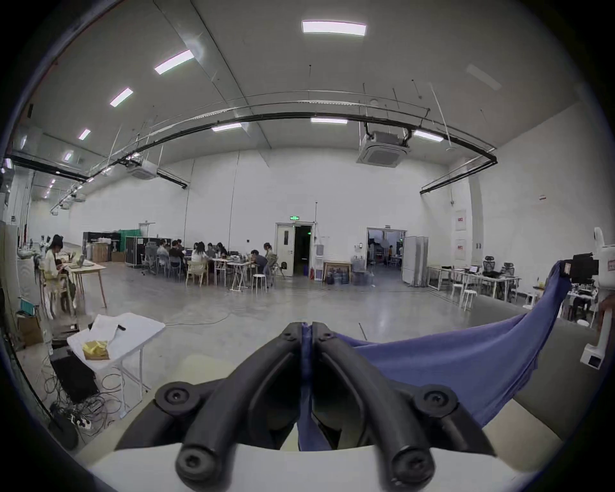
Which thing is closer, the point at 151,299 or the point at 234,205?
the point at 151,299

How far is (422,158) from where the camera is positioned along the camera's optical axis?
6.36m

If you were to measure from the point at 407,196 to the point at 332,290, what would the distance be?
5077 millimetres

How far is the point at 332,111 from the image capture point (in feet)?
14.13

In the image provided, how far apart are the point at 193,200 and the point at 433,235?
35.443ft

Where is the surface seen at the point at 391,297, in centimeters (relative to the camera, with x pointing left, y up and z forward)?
(-236.4, -141.4, 463.7)

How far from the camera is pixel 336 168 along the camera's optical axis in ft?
22.52

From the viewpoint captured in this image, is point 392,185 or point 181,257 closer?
point 181,257

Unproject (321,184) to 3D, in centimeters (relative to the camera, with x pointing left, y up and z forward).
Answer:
(-55.6, 246.1, 691.4)

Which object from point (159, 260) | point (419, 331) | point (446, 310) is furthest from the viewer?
point (159, 260)

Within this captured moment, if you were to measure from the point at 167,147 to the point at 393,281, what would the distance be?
1122.2 cm

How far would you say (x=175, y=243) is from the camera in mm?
4512

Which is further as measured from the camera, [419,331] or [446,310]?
[446,310]

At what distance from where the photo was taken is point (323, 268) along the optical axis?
6.57m

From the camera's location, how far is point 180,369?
2.496 feet

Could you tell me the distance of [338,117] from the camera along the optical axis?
9.017 feet

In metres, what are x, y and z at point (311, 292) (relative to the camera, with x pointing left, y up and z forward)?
(-0.116, -1.287, 4.995)

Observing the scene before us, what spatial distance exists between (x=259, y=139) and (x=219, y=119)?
162.6 centimetres

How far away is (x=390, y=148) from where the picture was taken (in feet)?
10.08

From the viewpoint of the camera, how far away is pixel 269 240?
23.120ft

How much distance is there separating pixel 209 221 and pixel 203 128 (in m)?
4.88

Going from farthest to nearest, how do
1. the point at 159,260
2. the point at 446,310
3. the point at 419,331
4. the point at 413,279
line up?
the point at 413,279
the point at 159,260
the point at 446,310
the point at 419,331

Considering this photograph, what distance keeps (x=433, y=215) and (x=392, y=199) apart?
6.966ft
